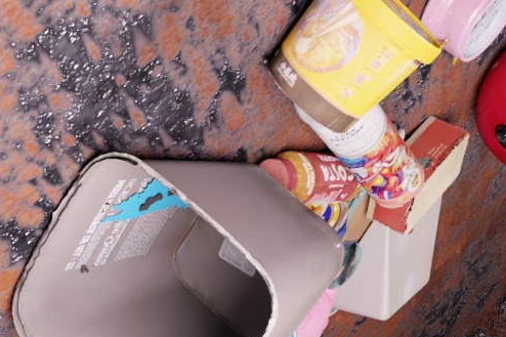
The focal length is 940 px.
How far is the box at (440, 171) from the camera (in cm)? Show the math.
Edge pixels: (452, 124), (390, 229)
Real span across the view ≈ 16.2 cm
Span in the image = sqrt((452 - 390)^2 + (229 - 124)^2) = 122 px
Distance = focal length * real span / span in the image = 940 * 16.2 / 122 = 124.8 cm
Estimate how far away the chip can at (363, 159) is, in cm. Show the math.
Edge pixels: (297, 106), (389, 207)
Real span across the view ≈ 14.3 cm
Span in the image = sqrt((389 - 297)^2 + (207 - 106)^2) = 137 px
Distance = focal length * real span / span in the image = 940 * 14.3 / 137 = 98.1 cm
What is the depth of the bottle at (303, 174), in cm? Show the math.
Edge pixels: (259, 164), (358, 189)
Real span across the view ≈ 11.1 cm
Span in the image = sqrt((358 - 259)^2 + (189 - 164)^2) = 102 px
Distance = focal length * real span / span in the image = 940 * 11.1 / 102 = 102.3 cm
